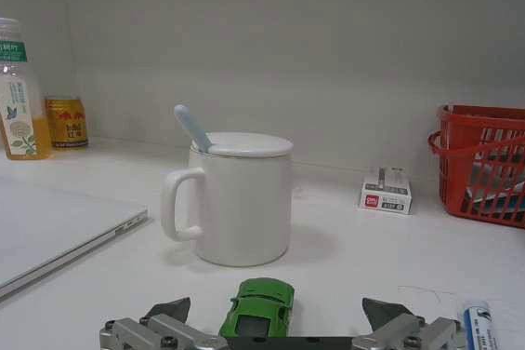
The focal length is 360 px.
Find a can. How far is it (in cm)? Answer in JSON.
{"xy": [64, 121], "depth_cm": 63.2}
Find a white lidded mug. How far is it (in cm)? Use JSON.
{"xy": [241, 195], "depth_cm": 27.3}
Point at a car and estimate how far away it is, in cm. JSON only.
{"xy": [259, 307], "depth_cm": 19.6}
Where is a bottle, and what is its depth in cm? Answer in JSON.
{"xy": [13, 88], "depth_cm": 53.8}
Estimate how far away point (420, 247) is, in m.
0.35
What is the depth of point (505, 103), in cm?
50.1
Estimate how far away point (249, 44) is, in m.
0.61
